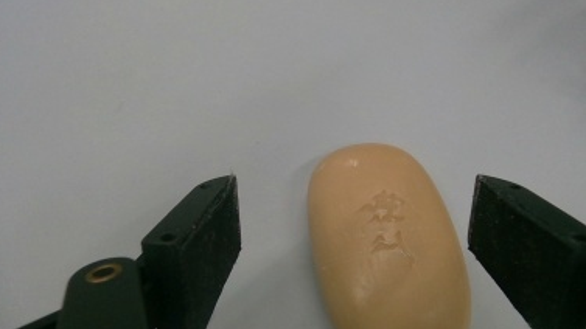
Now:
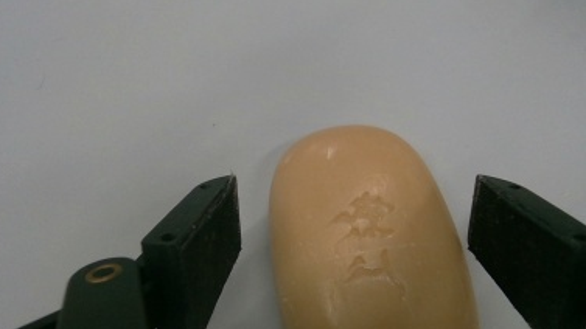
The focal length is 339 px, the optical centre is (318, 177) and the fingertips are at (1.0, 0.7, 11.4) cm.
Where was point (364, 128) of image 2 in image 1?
[380, 144]
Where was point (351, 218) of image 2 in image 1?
[373, 208]
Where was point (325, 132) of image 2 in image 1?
[349, 148]
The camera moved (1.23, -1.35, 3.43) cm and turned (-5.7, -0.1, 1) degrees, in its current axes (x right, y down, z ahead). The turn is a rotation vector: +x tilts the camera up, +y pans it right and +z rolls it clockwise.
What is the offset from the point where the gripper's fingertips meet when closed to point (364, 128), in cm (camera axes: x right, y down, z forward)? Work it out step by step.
In image 1: (380, 144)
Lens distortion: small, but there's too little parallax to triangulate reliably
Depth by eye ≈ 12.2 cm
Right of the camera = (x - centre x) × depth / focal length = (364 - 318) × 12.2 / 339 = 1.7 cm
Down from the camera = (y - centre y) × depth / focal length = (128 - 177) × 12.2 / 339 = -1.8 cm
From the fingertips = (right, down, depth) - fingertips = (1.7, -1.8, 12.2) - (1.0, 0.7, 11.4) = (0.7, -2.5, 0.8) cm
If I closed now, would that point be between the fingertips? no
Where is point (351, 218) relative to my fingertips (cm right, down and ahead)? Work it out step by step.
In image 1: (373, 208)
Lens distortion: small
Corrected for the turn = (373, 208) rotated by (5.7, 0.1, -1) degrees = (374, 173)
Parallax in y = 173 - 218 = -45 px
Pixels from centre = 173 - 177 = -4 px
Depth = (focal length × move down - pixels from centre × move ahead) / parallax = (339 × (-1.35) - (-4) × 3.43) / (-45) = (-457.65 - (-13.72)) / (-45) = -443.93 / (-45) = 9.9 cm
Right of the camera = (x - centre x) × depth / focal length = (351 - 318) × 9.9 / 339 = 1.0 cm
Down from the camera = (y - centre y) × depth / focal length = (218 - 177) × 9.9 / 339 = 1.2 cm
From the fingertips = (right, down, depth) - fingertips = (1.0, 1.2, 9.9) - (1.0, 0.7, 11.4) = (0.0, 0.5, -1.5) cm
If I closed now, would that point be between the fingertips? yes
